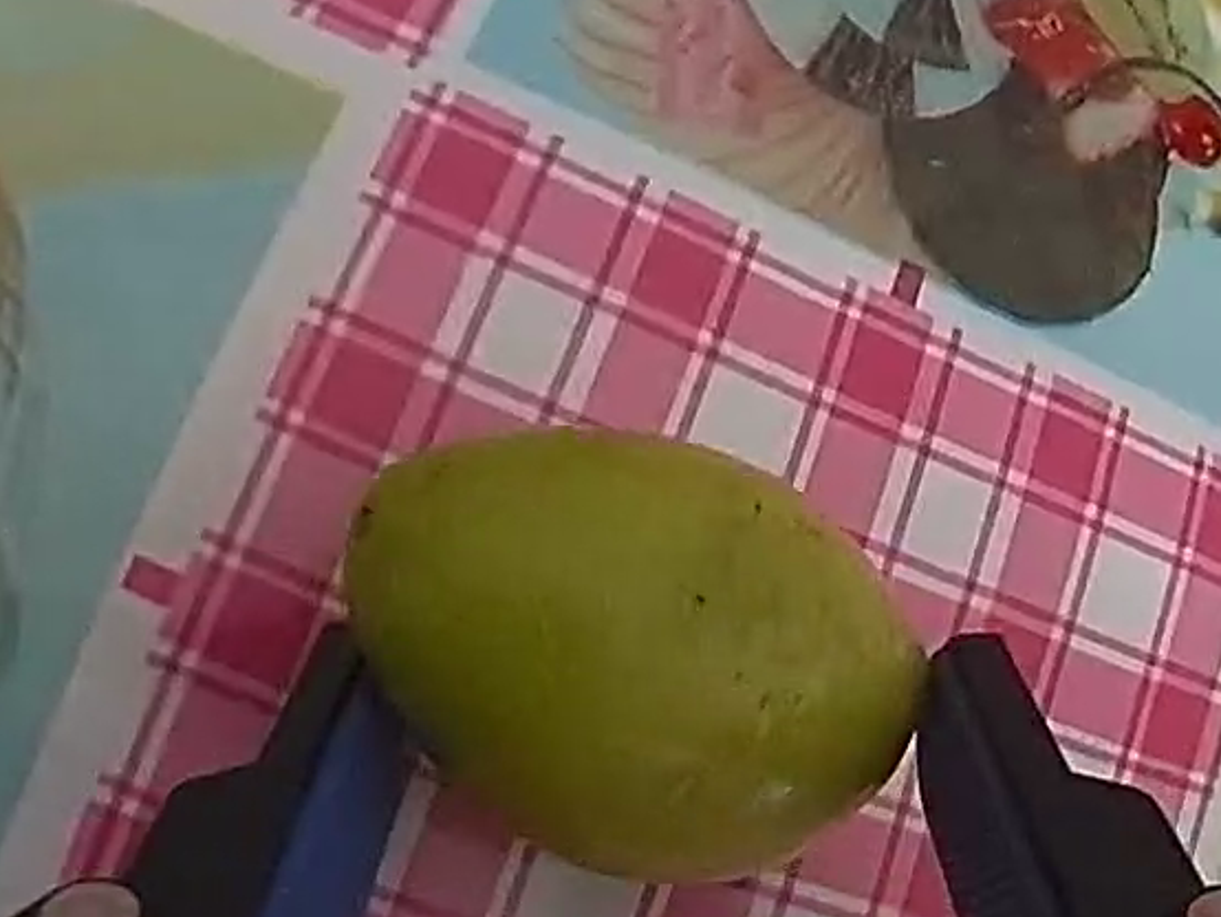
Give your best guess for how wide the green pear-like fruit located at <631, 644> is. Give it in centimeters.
3.6 cm
